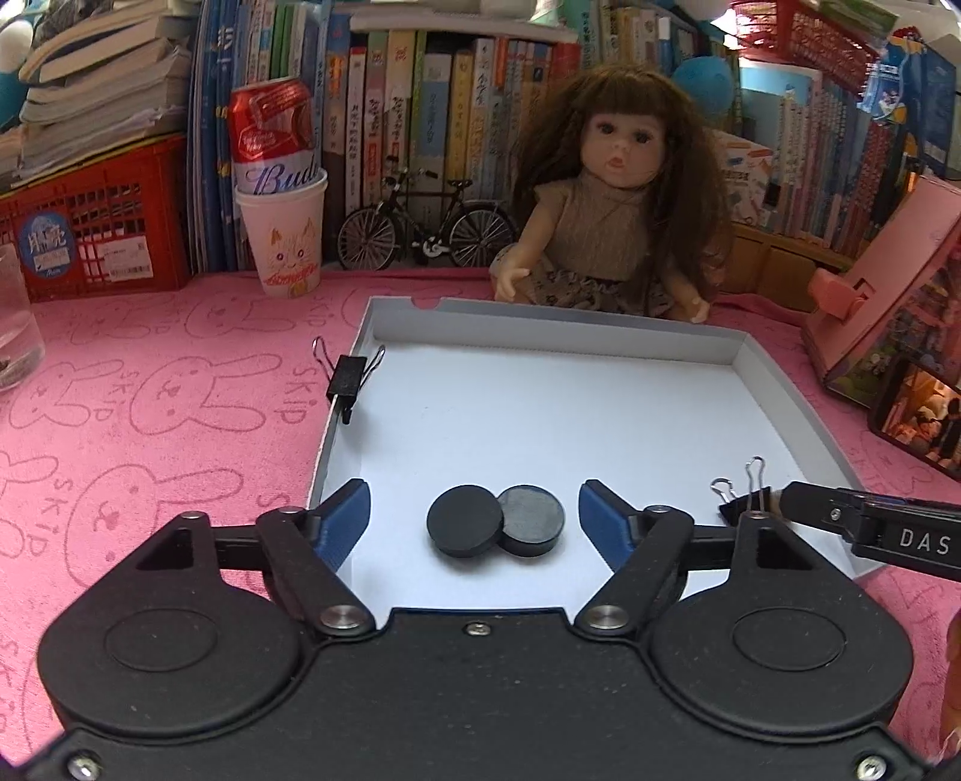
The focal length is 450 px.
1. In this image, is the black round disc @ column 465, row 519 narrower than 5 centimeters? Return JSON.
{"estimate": true}
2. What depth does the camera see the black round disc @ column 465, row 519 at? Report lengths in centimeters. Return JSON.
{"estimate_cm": 19.0}
